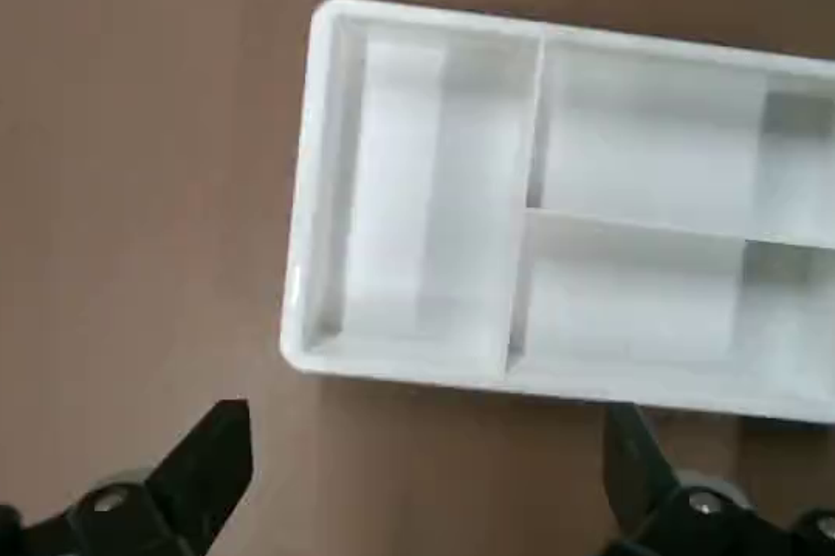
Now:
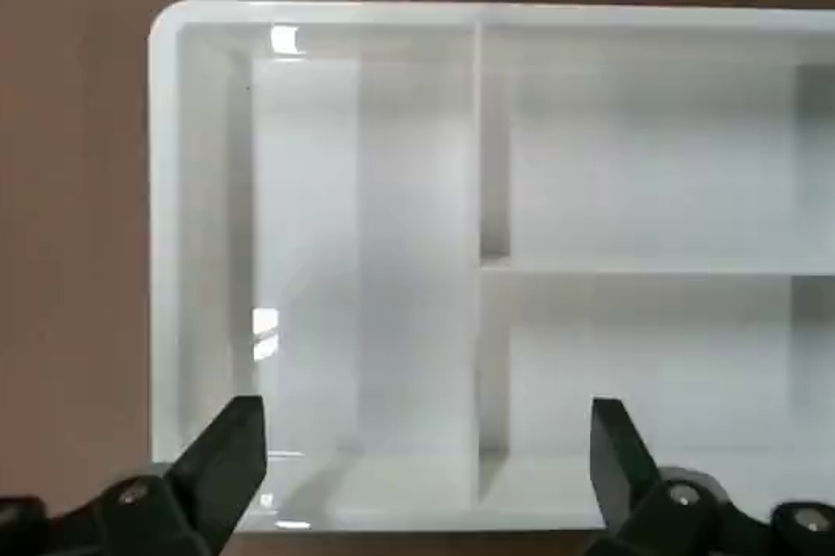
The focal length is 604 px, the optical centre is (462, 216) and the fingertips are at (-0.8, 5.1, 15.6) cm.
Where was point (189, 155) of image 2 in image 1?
[326, 107]
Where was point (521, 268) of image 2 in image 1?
[553, 213]
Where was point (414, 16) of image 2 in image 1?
[497, 27]
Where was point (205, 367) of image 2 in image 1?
[318, 271]
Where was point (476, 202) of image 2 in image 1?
[526, 163]
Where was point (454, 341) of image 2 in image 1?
[496, 262]
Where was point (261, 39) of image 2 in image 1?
[374, 27]
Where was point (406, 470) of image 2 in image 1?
[448, 351]
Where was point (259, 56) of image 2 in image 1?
[372, 39]
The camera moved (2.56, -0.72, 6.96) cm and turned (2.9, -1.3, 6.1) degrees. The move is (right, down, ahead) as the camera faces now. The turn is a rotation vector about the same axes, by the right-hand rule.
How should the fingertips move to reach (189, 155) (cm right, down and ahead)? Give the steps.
Same point in image 1: (326, 107)
Lens distortion: small
Without the rotation = (326, 107) rotated by (-2.9, 1.3, -6.1) degrees = (332, 153)
Shift in x = 332 − 189 = 143 px
Pixels from centre = 332 − 462 = -130 px
Depth = (focal length × move right − pixels from centre × move ahead) / shift = (604 × 2.56 − (-130) × 6.96) / 143 = (1546.24 − (-904.8)) / 143 = 2451.04 / 143 = 17.1 cm
Right of the camera = (x − centre x) × depth / focal length = (189 − 462) × 17.1 / 604 = -7.7 cm
Down from the camera = (y − centre y) × depth / focal length = (155 − 216) × 17.1 / 604 = -1.7 cm
From the fingertips = (right, down, depth) − fingertips = (-7.7, -1.7, 17.1) − (-0.8, 5.1, 15.6) = (-6.9, -6.8, 1.5) cm
Would the fingertips close on that exact spot? no
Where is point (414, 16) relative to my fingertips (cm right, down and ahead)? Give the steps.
Same point in image 1: (497, 27)
Lens distortion: small
Without the rotation = (497, 27) rotated by (-2.9, 1.3, -6.1) degrees = (492, 56)
Shift in x = 492 − 414 = 78 px
Pixels from centre = 492 − 462 = 30 px
Depth = (focal length × move right − pixels from centre × move ahead) / shift = (604 × 2.56 − 30 × 6.96) / 78 = (1546.24 − 208.8) / 78 = 1337.44 / 78 = 17.1 cm
Right of the camera = (x − centre x) × depth / focal length = (414 − 462) × 17.1 / 604 = -1.4 cm
Down from the camera = (y − centre y) × depth / focal length = (16 − 216) × 17.1 / 604 = -5.7 cm
From the fingertips = (right, down, depth) − fingertips = (-1.4, -5.7, 17.1) − (-0.8, 5.1, 15.6) = (-0.6, -10.8, 1.5) cm
Would the fingertips close on that exact spot? no
